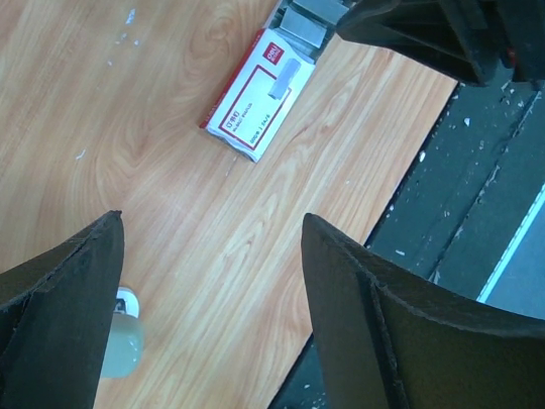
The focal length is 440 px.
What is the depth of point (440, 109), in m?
0.305
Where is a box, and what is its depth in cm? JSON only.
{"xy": [275, 71], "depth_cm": 25.0}
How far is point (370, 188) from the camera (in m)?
0.301
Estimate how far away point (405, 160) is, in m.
0.304
